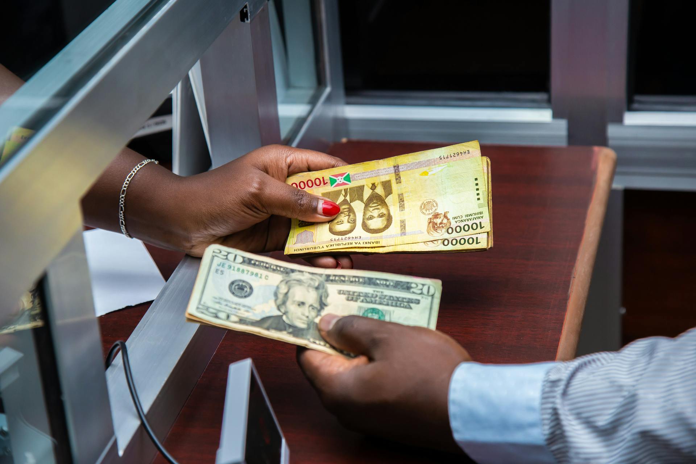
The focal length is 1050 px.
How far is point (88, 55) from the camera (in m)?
0.54
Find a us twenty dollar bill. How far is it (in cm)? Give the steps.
Pixel: (303, 297)
Endpoints: (192, 293), (438, 303)
Size in pixels = √((438 − 192)² + (303 − 293)²) = 246 px
Physical size ≈ 15.3 cm
Depth = focal length × physical size / size in pixels = 1050 × 15.3 / 246 = 65.3 cm
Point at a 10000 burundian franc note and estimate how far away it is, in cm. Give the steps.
Pixel: (395, 200)
Endpoints: (292, 223), (484, 182)
Size in pixels = √((484 − 292)² + (223 − 182)²) = 196 px
Physical size ≈ 13.5 cm
Depth = focal length × physical size / size in pixels = 1050 × 13.5 / 196 = 72.3 cm
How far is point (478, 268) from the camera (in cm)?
76.5
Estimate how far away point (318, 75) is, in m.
1.01
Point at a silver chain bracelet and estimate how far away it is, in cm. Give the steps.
Pixel: (124, 195)
Endpoints: (121, 231), (143, 160)
Size in pixels = √((143 − 121)² + (231 − 160)²) = 74 px
Physical size ≈ 5.1 cm
Depth = focal length × physical size / size in pixels = 1050 × 5.1 / 74 = 72.4 cm
